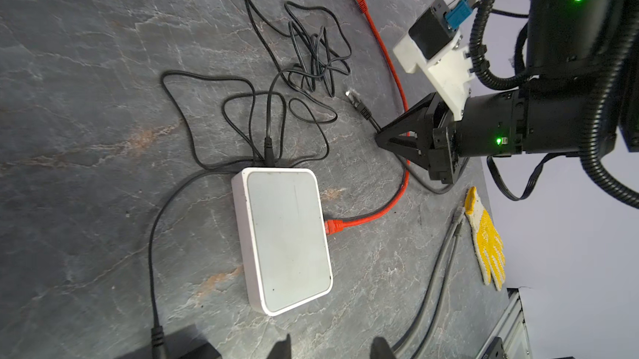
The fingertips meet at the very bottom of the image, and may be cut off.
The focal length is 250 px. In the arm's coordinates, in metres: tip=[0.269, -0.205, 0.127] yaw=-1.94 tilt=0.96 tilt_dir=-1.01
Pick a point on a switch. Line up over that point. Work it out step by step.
Switch: pixel (286, 239)
Going straight down, the gripper lands at: (218, 322)
Offset right in the image ~ 0.038 m
Offset up in the image ~ 0.057 m
Image right, in the arm's axes = (cos(yaw), sin(yaw)) = (cos(-1.94), sin(-1.94)) = (-0.361, -0.933)
Image up, in the arm's axes = (-sin(yaw), cos(yaw)) = (0.933, -0.361)
Move = offset right * image right + offset up * image up = 0.038 * (-0.361, -0.933) + 0.057 * (0.933, -0.361) = (0.039, -0.056) m
Goal = tip + move = (0.269, -0.205) + (0.039, -0.056) = (0.308, -0.261) m
Length of the move = sqrt(0.039**2 + (-0.056)**2) = 0.068 m
Lined up before moving (within 0.02 m)? 0.068 >= 0.02, so no
